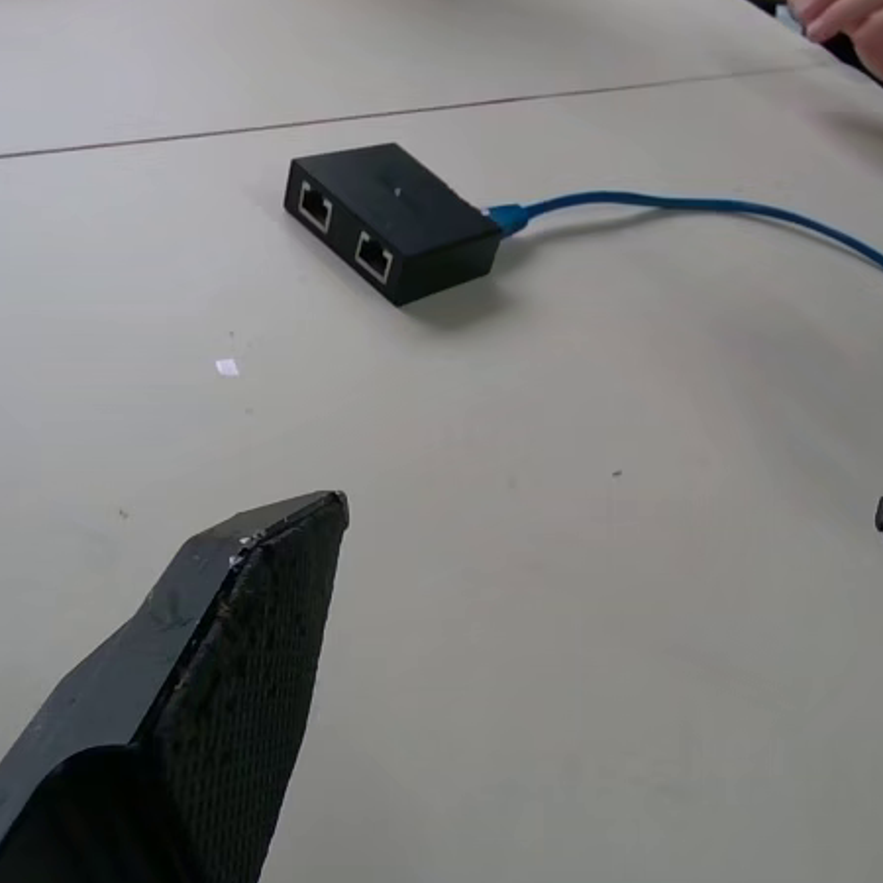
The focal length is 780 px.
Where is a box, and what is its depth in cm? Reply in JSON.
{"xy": [393, 220], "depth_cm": 24.3}
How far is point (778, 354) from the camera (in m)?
0.306
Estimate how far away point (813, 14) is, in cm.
48.2
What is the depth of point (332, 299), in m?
0.237
